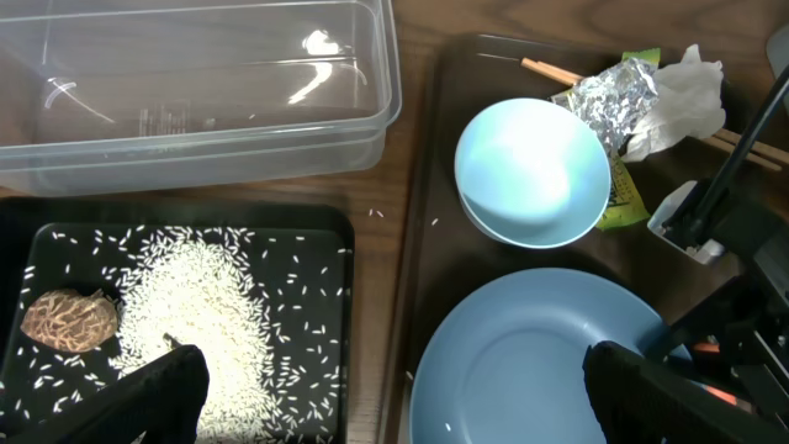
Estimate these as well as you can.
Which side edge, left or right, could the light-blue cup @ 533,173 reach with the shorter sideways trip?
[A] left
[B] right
B
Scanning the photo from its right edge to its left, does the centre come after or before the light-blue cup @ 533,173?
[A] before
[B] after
B
